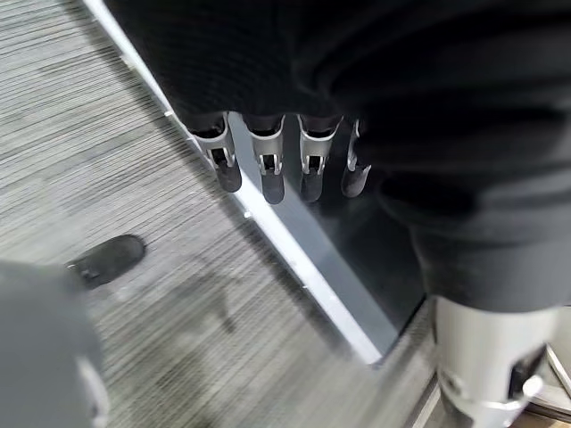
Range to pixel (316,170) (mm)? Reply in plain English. Looks like 166 mm.
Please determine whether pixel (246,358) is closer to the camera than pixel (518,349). No
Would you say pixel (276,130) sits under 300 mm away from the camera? Yes
